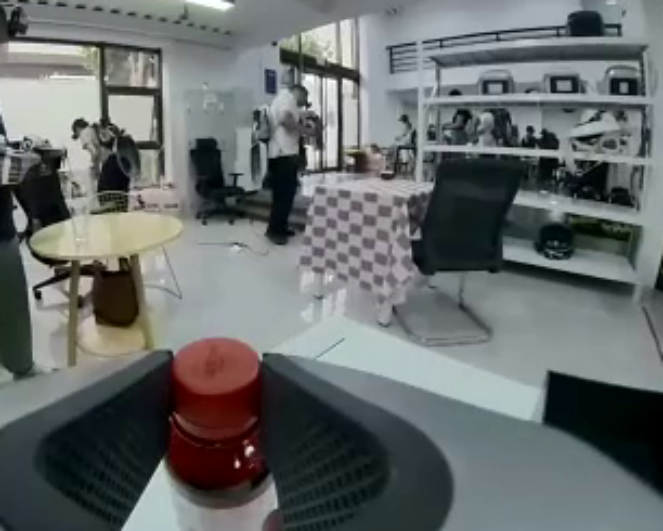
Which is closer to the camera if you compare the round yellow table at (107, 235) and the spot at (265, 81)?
the round yellow table at (107, 235)

